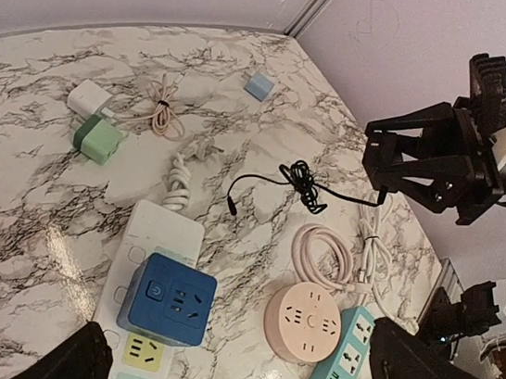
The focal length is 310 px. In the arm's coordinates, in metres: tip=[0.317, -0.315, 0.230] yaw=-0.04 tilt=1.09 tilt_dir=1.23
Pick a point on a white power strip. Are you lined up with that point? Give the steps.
White power strip: pixel (142, 360)
Spot straight below the gripper: (128, 348)
Gap right in the picture ~ 0.013 m
Gap up in the picture ~ -0.009 m
Picture right, in the arm's axes = (cos(yaw), sin(yaw)) = (cos(-0.04), sin(-0.04)) = (0.999, -0.040)
Picture up, in the arm's axes = (-sin(yaw), cos(yaw)) = (0.040, 0.999)
Move = gap right * picture right + gap up * picture up = 0.013 * (0.999, -0.040) + (-0.009) * (0.040, 0.999) = (0.013, -0.010) m
New position = tip + move = (0.317, -0.315) + (0.013, -0.010) = (0.330, -0.325) m
Length of the move = sqrt(0.013**2 + (-0.010)**2) = 0.016 m
Lined up (within 0.02 m)? 0.016 < 0.02, so yes
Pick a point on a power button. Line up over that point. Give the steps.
Power button: pixel (154, 293)
Spot straight below the gripper: (128, 348)
Gap right in the picture ~ 0.004 m
Gap up in the picture ~ 0.041 m
Picture right, in the arm's axes = (cos(yaw), sin(yaw)) = (cos(-0.04), sin(-0.04)) = (0.999, -0.040)
Picture up, in the arm's axes = (-sin(yaw), cos(yaw)) = (0.040, 0.999)
Move = gap right * picture right + gap up * picture up = 0.004 * (0.999, -0.040) + 0.041 * (0.040, 0.999) = (0.006, 0.041) m
New position = tip + move = (0.317, -0.315) + (0.006, 0.041) = (0.323, -0.274) m
Length of the move = sqrt(0.006**2 + 0.041**2) = 0.041 m
Lined up already (within 0.02 m)? 0.041 >= 0.02, so no
